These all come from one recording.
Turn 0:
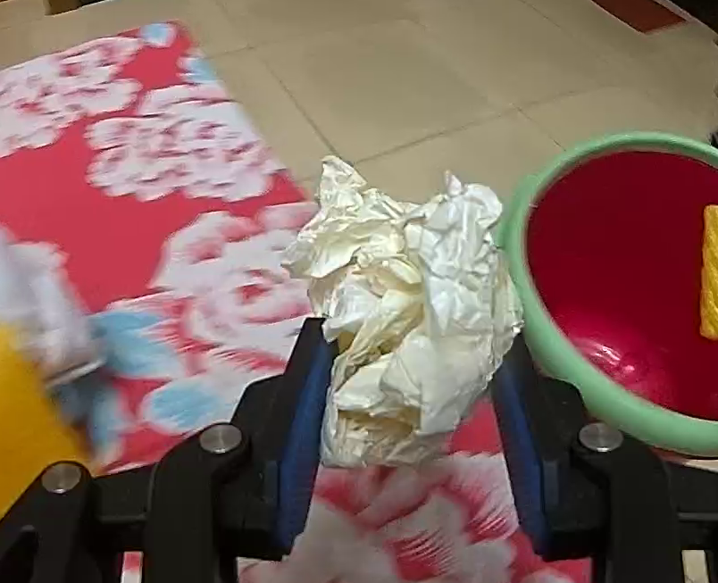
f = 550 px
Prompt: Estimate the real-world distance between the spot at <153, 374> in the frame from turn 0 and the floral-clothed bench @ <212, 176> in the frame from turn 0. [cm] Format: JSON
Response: {"result_cm": 11.7}

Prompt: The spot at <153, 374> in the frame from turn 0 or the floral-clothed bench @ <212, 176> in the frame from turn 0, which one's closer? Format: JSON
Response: {"result": "spot at <153, 374> in the frame from turn 0"}

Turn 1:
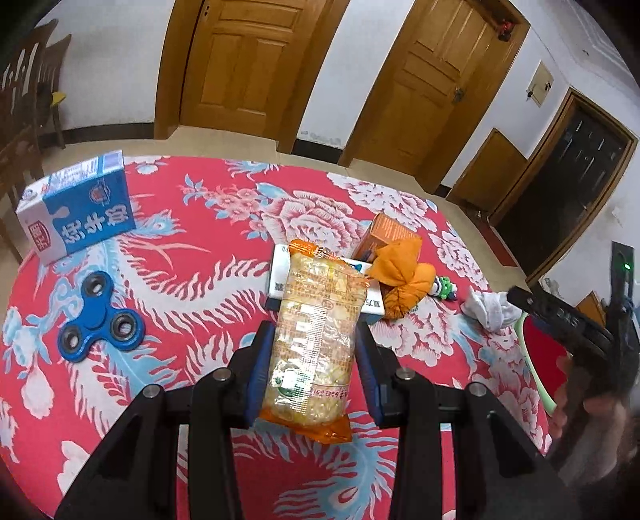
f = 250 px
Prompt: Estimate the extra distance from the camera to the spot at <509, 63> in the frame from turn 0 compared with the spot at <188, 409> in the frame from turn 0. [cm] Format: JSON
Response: {"result_cm": 118.2}

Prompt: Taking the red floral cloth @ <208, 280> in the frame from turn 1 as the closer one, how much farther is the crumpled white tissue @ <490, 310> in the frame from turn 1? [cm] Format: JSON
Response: {"result_cm": 4.7}

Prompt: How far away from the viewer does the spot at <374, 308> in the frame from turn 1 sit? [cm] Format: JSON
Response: {"result_cm": 18.0}

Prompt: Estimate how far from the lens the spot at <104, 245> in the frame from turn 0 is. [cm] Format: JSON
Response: {"result_cm": 24.8}

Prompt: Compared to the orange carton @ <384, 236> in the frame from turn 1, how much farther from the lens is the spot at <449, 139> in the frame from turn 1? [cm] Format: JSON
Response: {"result_cm": 149.3}

